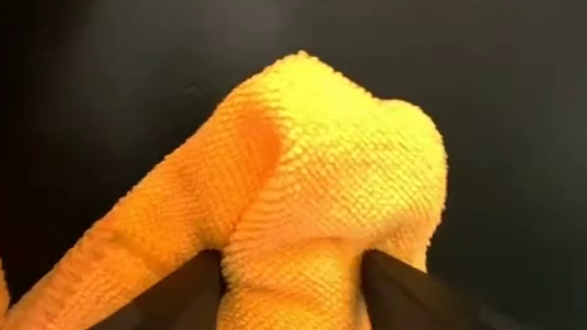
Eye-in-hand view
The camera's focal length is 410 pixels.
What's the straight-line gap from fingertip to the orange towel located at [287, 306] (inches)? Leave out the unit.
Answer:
0.5
